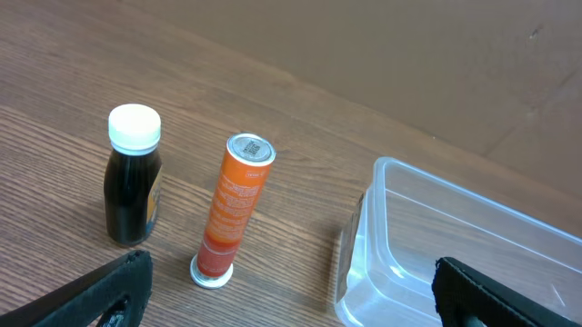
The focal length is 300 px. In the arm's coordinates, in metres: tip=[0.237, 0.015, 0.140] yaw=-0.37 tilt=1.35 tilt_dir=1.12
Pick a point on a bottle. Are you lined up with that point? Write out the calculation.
Bottle: at (132, 183)
Spot straight below the gripper: below the image
Gap right in the image ≈ -0.082 m
Gap up in the image ≈ 0.089 m
Image right, in the arm's axes = (cos(yaw), sin(yaw)) = (cos(-0.37), sin(-0.37)) = (0.932, -0.362)
Image up, in the arm's axes = (-sin(yaw), cos(yaw)) = (0.362, 0.932)
Move = gap right × image right + gap up × image up = -0.082 × (0.932, -0.362) + 0.089 × (0.362, 0.932) = (-0.044, 0.113) m
New position = tip + move = (0.237, 0.015) + (-0.044, 0.113) = (0.193, 0.128) m
Length of the move = √((-0.044)² + 0.113²) = 0.121 m
Lined up (within 0.02 m)? 0.121 ≥ 0.02, so no
